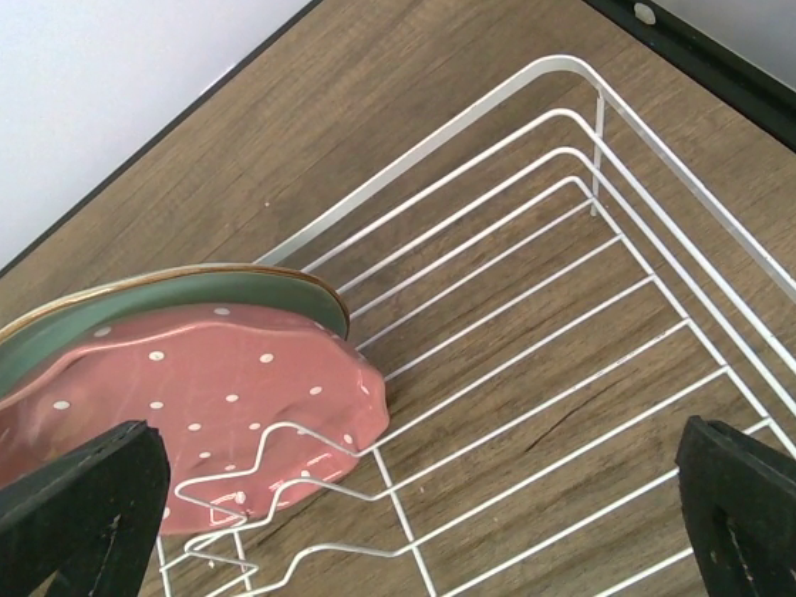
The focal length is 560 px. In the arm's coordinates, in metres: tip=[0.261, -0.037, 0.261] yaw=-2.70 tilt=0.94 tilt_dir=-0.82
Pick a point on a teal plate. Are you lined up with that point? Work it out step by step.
Teal plate: pixel (3, 361)
Where the gripper would land if lowered straight down: (594, 498)
Gap right in the image ≈ -0.205 m
Gap up in the image ≈ 0.046 m
Image right, in the arm's axes = (cos(yaw), sin(yaw)) = (cos(-2.70), sin(-2.70)) = (-0.904, -0.427)
Image up, in the arm's axes = (-sin(yaw), cos(yaw)) = (0.427, -0.904)
Move = gap right * image right + gap up * image up = -0.205 * (-0.904, -0.427) + 0.046 * (0.427, -0.904) = (0.205, 0.046) m
Goal = tip + move = (0.261, -0.037) + (0.205, 0.046) = (0.466, 0.009) m
Distance to move = sqrt(0.205^2 + 0.046^2) = 0.210 m
Lined up (within 0.02 m)? 0.210 >= 0.02, so no
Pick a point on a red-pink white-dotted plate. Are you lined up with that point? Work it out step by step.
Red-pink white-dotted plate: pixel (211, 373)
Where the gripper would land if lowered straight down: (594, 498)
Gap right in the image ≈ -0.153 m
Gap up in the image ≈ 0.051 m
Image right, in the arm's axes = (cos(yaw), sin(yaw)) = (cos(-2.70), sin(-2.70)) = (-0.904, -0.427)
Image up, in the arm's axes = (-sin(yaw), cos(yaw)) = (0.427, -0.904)
Move = gap right * image right + gap up * image up = -0.153 * (-0.904, -0.427) + 0.051 * (0.427, -0.904) = (0.160, 0.019) m
Goal = tip + move = (0.261, -0.037) + (0.160, 0.019) = (0.421, -0.018) m
Distance to move = sqrt(0.160^2 + 0.019^2) = 0.161 m
Lined up (within 0.02 m)? 0.161 >= 0.02, so no
